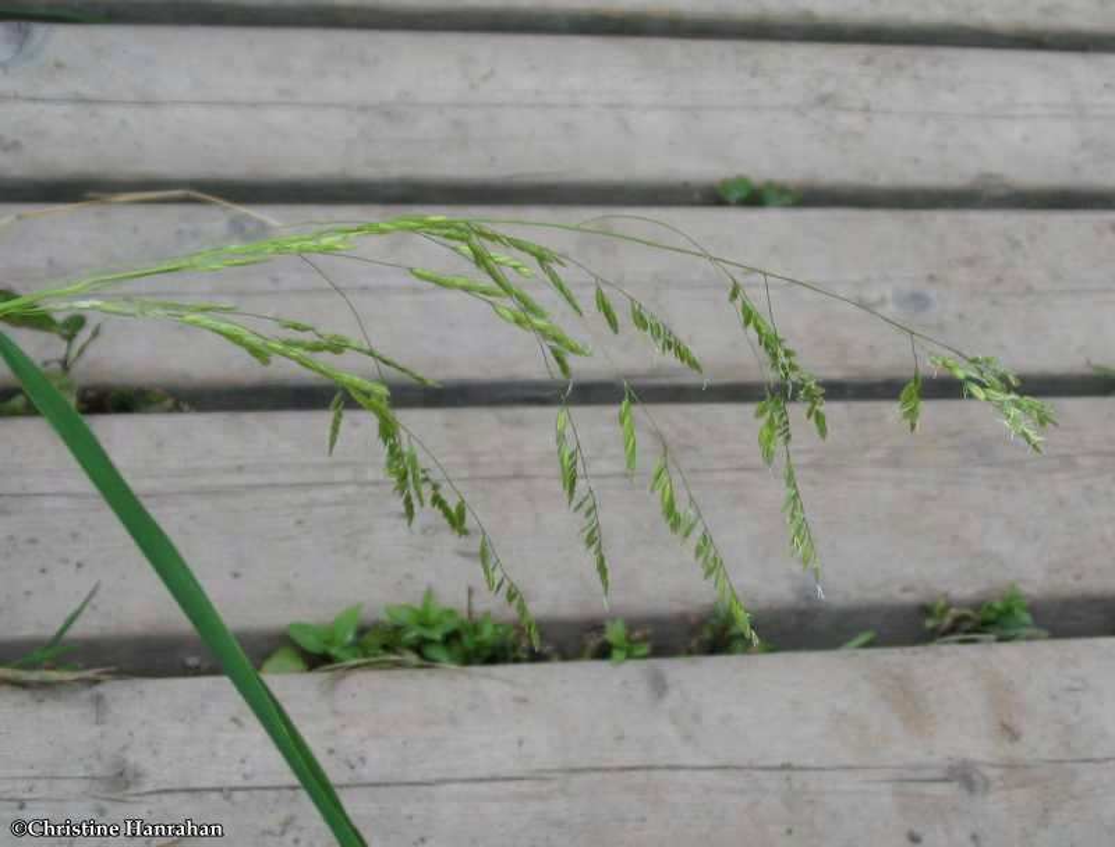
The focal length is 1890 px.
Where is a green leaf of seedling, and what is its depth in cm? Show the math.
Location: (56, 638)
Edges: (28, 667), (99, 583)
Apparent size = √((99 - 28)² + (667 - 583)²) = 110 px
True size ≈ 4.5 cm
Distance = focal length · true size / apparent size = 1890 · 4.5 / 110 = 77.3 cm
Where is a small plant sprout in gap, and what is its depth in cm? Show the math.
Location: (400, 640)
Edges: (264, 662), (523, 634)
Apparent size = √((523 - 264)² + (662 - 634)²) = 261 px
True size ≈ 11.1 cm
Distance = focal length · true size / apparent size = 1890 · 11.1 / 261 = 80.4 cm
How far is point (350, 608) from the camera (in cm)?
81.1
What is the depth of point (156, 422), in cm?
84.7
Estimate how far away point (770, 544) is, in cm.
85.3
